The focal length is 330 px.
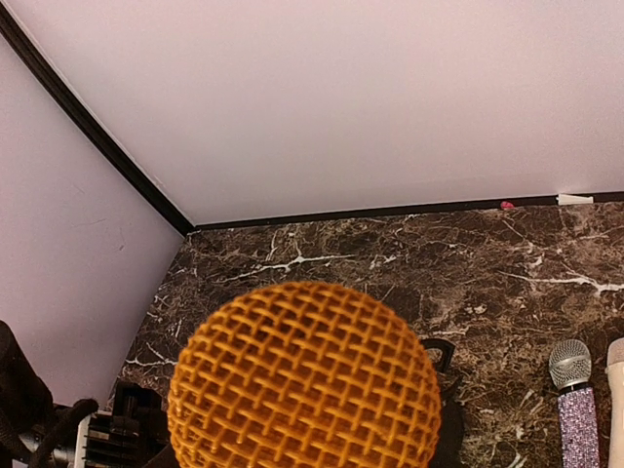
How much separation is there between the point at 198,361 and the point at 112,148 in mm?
739

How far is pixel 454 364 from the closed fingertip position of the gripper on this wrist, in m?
0.332

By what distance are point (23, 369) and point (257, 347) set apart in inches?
7.36

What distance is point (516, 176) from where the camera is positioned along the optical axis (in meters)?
0.437

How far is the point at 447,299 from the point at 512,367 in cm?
12.7

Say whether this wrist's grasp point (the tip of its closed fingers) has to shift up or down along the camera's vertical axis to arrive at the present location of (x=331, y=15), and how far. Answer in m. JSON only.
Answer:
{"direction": "up", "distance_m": 0.316}

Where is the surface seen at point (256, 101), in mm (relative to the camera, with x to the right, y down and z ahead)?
(-70, -203, 479)

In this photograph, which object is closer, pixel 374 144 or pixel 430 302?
pixel 430 302

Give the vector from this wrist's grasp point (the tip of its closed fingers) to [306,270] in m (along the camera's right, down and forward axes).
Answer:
(0.006, 0.007, 0.459)

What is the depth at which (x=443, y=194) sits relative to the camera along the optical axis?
1.694 ft

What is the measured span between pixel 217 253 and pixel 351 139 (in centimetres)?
37.5

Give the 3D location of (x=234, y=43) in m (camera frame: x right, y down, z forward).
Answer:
(-0.095, -0.265, 0.405)

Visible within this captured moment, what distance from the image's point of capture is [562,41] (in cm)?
26.0

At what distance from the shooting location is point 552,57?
281 millimetres

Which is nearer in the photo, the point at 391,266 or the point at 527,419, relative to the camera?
the point at 527,419

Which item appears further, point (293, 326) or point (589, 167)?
point (589, 167)

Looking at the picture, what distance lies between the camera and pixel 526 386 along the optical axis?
0.957 feet

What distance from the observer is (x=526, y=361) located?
30.9 centimetres

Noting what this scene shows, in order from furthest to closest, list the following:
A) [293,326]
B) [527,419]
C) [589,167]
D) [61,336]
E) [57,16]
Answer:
[61,336] > [57,16] > [589,167] > [527,419] > [293,326]

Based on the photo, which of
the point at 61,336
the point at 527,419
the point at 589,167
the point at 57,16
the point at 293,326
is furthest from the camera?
the point at 61,336

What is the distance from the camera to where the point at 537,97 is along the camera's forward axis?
33.0 centimetres

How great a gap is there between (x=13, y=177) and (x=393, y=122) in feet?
2.258

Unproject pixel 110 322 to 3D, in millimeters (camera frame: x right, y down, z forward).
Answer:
(-428, 194, 644)

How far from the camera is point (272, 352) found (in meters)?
0.073

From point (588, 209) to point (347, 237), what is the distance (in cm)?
40.0

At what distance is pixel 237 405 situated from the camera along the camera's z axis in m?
0.065

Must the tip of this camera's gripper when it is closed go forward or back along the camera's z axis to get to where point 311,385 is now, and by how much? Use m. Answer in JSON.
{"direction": "back", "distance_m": 0.026}
